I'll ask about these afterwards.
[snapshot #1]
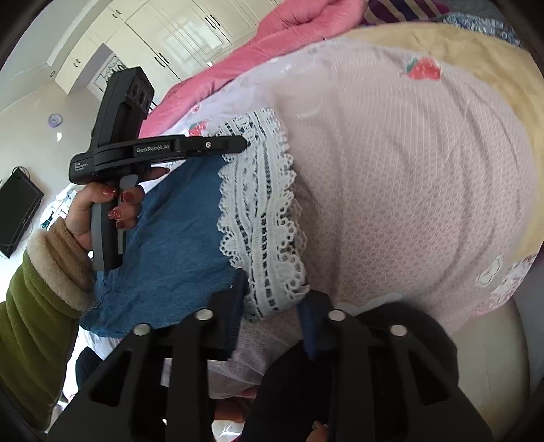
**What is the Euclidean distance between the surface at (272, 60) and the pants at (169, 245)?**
616 mm

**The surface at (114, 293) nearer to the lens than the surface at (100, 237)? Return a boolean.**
false

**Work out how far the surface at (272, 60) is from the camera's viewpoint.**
Looks like 497 mm.

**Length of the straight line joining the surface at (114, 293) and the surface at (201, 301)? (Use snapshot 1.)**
190 mm

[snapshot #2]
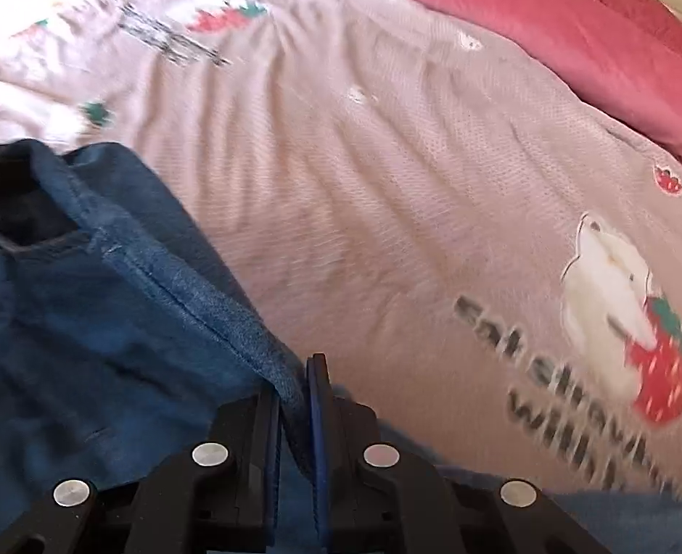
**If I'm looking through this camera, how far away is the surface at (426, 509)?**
The camera is 64 mm from the surface at (426, 509).

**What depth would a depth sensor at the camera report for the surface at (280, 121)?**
The surface at (280, 121) sits about 355 mm away.

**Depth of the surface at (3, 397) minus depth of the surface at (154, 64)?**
Depth difference is -229 mm.

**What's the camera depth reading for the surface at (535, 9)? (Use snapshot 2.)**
Close to 483 mm.

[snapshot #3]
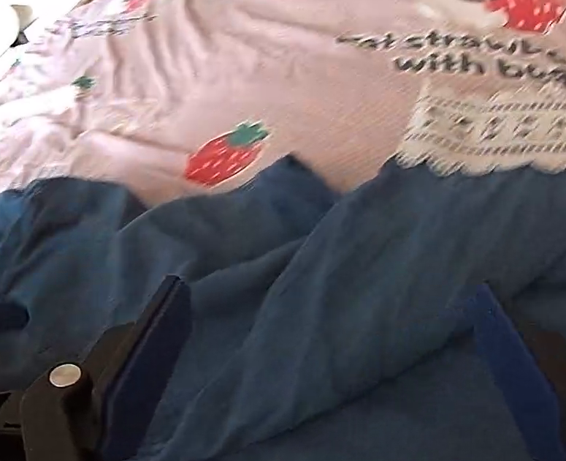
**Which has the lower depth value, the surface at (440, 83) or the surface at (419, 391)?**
The surface at (419, 391) is in front.

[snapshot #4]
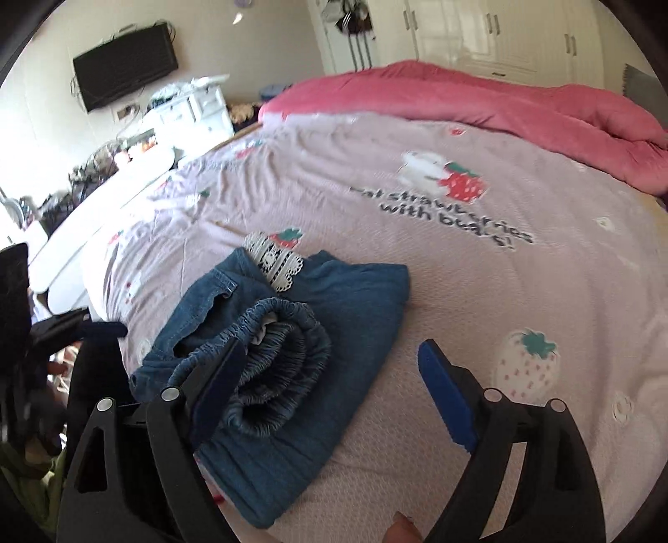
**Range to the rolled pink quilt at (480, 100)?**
It's roughly 442 mm from the lens.

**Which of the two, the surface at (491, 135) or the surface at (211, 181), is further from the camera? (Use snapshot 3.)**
The surface at (211, 181), it's more distant.

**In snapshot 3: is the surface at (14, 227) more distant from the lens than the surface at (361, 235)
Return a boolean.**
true

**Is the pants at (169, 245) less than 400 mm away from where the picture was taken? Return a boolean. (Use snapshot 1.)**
true

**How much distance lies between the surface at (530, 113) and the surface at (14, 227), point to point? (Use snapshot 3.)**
~350 mm

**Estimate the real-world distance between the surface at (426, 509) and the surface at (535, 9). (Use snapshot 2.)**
Just about 630 mm.

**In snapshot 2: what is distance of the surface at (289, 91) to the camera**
The surface at (289, 91) sits about 386 mm away.

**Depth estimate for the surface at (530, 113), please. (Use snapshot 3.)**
Roughly 221 mm from the viewpoint.

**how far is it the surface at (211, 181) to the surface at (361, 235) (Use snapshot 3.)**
Just about 147 mm.

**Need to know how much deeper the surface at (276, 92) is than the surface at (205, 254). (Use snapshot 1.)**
129 mm, approximately.

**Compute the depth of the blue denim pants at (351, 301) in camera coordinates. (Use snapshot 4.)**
It's about 194 mm away.

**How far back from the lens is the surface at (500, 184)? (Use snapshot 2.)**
About 338 mm.

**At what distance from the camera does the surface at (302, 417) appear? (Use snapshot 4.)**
Approximately 146 mm.

